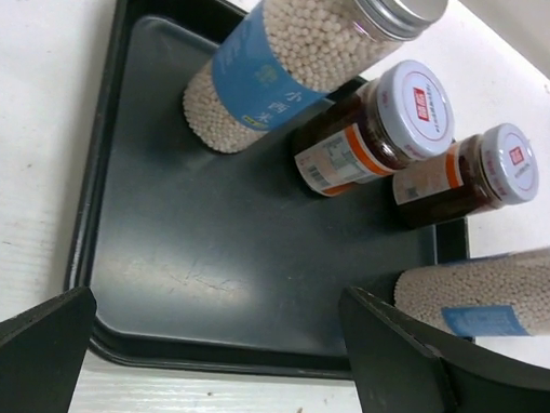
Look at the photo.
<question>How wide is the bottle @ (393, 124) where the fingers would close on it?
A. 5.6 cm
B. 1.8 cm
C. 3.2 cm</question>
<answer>A</answer>
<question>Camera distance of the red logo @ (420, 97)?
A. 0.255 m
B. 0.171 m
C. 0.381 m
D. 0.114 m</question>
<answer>A</answer>
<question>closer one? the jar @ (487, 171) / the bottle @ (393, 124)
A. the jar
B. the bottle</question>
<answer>B</answer>
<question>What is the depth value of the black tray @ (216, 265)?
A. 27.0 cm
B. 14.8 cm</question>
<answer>A</answer>
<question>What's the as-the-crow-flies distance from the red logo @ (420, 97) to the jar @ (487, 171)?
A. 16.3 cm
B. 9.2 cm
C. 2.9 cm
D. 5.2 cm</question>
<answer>B</answer>
